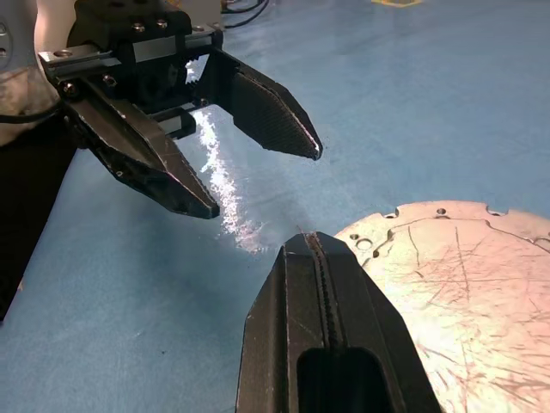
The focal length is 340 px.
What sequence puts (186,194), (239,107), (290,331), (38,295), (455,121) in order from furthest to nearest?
(455,121), (38,295), (239,107), (186,194), (290,331)

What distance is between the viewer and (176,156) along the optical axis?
0.111 meters

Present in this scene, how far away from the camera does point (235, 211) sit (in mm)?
228

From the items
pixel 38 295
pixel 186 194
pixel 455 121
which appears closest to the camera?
pixel 186 194

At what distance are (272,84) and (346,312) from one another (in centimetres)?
10.8

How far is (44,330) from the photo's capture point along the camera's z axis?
18.4 centimetres

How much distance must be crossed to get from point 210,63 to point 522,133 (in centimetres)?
21.1

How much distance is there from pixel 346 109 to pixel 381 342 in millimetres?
276

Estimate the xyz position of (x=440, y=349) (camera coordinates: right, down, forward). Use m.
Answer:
(0.050, 0.042, 0.098)

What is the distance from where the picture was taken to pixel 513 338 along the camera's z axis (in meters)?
0.096

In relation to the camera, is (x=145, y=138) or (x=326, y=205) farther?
(x=326, y=205)

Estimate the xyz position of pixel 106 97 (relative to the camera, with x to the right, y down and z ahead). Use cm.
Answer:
(-6.0, -4.0, 12.4)

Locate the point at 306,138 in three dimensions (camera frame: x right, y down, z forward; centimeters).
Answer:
(1.4, -2.7, 13.3)

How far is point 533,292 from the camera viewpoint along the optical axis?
0.103 m

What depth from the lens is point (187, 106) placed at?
0.173m

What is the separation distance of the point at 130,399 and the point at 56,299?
91 mm

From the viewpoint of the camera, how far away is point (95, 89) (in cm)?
12.4

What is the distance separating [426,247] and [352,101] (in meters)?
0.227

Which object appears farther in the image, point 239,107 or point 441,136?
point 441,136

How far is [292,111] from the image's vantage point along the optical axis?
0.136m

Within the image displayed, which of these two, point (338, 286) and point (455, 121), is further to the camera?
point (455, 121)

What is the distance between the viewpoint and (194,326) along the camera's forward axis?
16.8 cm

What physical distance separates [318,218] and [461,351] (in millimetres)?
119
